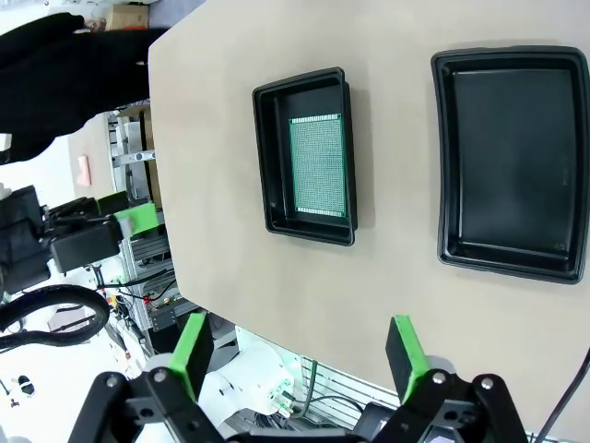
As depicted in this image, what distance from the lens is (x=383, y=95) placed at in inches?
12.29

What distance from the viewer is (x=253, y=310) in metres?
0.561

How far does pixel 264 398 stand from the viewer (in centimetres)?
71.6

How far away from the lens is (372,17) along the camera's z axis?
0.291 m

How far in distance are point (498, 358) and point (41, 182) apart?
319.3cm

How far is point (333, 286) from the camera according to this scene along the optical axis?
1.389 ft

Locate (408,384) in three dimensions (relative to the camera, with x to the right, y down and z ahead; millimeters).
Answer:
(39, 52, 99)

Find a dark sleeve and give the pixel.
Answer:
(64, 69)

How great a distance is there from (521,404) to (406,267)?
0.717 feet

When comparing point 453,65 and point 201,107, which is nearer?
point 453,65

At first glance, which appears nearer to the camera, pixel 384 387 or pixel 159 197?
pixel 384 387

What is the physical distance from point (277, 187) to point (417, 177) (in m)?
0.187

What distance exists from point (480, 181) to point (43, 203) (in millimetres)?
3144

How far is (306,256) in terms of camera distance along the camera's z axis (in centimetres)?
44.2

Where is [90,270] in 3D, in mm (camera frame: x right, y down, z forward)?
(-1034, 203, 1442)

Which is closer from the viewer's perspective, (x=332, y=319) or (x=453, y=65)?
(x=453, y=65)

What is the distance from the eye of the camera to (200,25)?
1.567 ft

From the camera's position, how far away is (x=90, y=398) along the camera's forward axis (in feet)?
0.256
